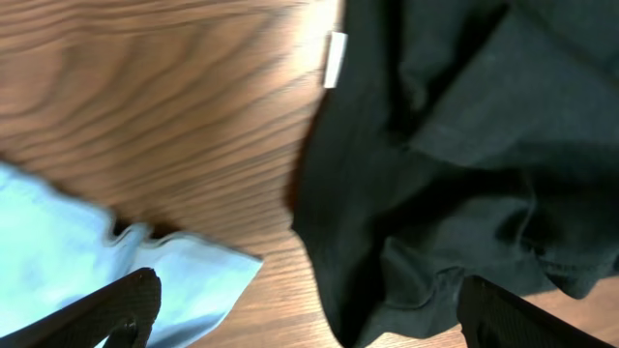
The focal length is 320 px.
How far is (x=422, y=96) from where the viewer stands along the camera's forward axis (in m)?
0.15

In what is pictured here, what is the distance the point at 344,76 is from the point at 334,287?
0.14m

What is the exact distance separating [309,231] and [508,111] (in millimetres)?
123

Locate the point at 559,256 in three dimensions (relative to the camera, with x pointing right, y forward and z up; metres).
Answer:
(0.120, 0.150, -0.040)

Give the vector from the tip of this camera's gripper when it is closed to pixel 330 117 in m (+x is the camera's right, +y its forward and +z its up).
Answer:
(0.011, 0.072, 0.064)

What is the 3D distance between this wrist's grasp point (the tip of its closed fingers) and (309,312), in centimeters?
14.5

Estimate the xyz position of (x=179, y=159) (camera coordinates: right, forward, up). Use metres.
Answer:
(-0.071, 0.169, 0.008)

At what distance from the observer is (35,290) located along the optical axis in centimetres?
18.0

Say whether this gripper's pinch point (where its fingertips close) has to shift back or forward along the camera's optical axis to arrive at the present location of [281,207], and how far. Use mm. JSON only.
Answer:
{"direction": "forward", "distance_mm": 93}

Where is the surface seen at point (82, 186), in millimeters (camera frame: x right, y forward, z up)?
(-124, 169, -6)

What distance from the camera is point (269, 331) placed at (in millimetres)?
227

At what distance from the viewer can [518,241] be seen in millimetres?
165

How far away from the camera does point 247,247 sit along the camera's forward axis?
197 millimetres

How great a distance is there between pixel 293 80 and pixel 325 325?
17.5 centimetres

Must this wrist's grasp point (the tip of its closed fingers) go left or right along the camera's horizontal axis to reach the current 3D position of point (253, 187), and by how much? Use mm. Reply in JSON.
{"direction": "left", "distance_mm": 32}

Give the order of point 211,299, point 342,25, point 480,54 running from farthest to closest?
point 211,299
point 342,25
point 480,54

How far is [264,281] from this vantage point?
20.9 cm

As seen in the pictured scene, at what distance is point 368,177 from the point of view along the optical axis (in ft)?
0.60

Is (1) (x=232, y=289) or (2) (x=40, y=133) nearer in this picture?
(2) (x=40, y=133)

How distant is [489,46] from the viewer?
130mm

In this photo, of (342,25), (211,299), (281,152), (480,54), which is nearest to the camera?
(480,54)

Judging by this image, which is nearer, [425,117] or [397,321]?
[425,117]

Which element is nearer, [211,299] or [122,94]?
[122,94]

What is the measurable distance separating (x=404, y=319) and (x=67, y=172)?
205 mm

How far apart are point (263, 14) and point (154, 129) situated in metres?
0.08

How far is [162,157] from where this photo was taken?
168mm

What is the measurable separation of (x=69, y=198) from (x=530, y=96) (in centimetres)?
24.2
